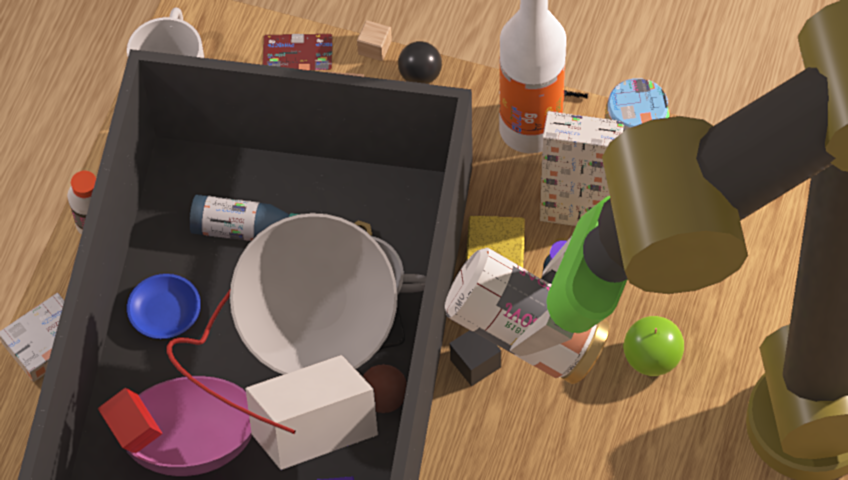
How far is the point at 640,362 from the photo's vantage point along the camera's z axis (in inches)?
108.41

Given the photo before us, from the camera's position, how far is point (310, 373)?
263.6cm

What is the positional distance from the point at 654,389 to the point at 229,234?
1.733 ft

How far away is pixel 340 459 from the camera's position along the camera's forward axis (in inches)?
108.14

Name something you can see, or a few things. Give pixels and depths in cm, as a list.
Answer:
- card [298,51]: 302.8 cm
- cube [475,357]: 276.3 cm

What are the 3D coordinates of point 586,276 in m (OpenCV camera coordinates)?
(0.151, 0.034, 2.265)

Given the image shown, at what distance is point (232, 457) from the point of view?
8.799ft

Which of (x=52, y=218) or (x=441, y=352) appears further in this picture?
(x=52, y=218)

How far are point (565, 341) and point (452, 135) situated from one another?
0.51 metres

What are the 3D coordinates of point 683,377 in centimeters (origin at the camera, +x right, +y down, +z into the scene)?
(29.6, 15.7, 279.2)

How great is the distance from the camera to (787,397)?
2637mm

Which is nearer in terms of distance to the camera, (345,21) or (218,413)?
(218,413)

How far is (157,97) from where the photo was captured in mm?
2888

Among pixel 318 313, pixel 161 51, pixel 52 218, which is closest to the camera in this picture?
pixel 318 313

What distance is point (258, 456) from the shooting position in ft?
9.03

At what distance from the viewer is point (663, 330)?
108.36 inches

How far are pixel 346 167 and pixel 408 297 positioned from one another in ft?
0.64

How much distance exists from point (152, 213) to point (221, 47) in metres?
0.25
